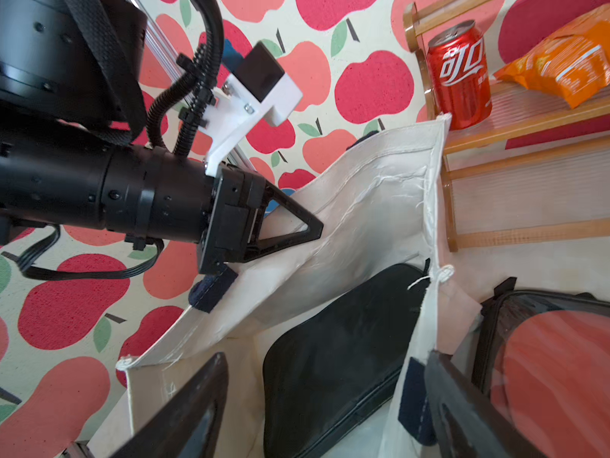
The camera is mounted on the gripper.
Is the red paddle near (590, 377) positioned less than 20 centimetres from the arm's fingertips? (yes/no)

No.

Is the black pouch near (336, 357) positioned less than 20 centimetres from the arm's fingertips? (yes/no)

No.

